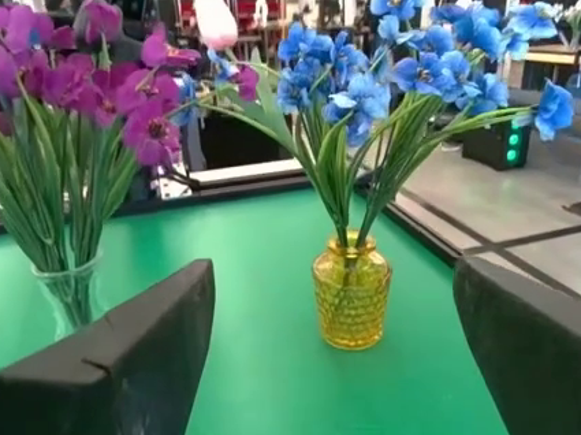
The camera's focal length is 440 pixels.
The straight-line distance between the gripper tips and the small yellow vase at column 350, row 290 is 11.3 in.
